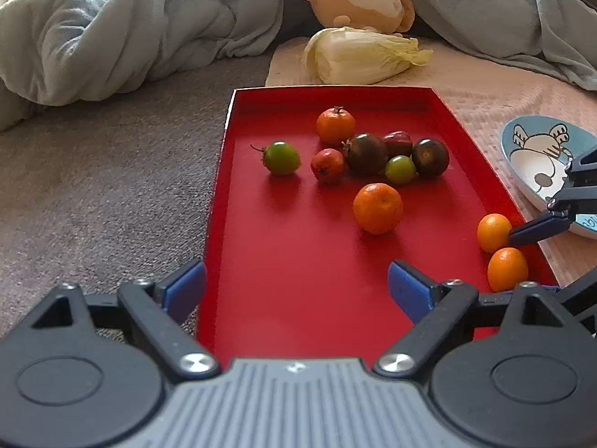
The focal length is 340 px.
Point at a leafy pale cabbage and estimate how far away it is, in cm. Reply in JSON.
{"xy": [361, 53], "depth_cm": 42.2}
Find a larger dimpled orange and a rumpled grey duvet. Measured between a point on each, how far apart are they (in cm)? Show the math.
Larger dimpled orange: at (377, 207), depth ≈ 24.5 cm
Rumpled grey duvet: at (132, 33), depth ≈ 42.4 cm
Offset in the image plane ≈ 38.3 cm
Depth offset = 42.4 - 24.5 = 17.9 cm
Distance = sqrt(offset in the image plane^2 + depth offset^2) = sqrt(38.3^2 + 17.9^2) = 42.3 cm
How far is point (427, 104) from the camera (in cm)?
39.1
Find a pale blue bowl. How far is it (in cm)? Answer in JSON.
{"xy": [522, 148], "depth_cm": 33.5}
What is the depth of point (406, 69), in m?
0.479
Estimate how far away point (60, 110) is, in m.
0.494
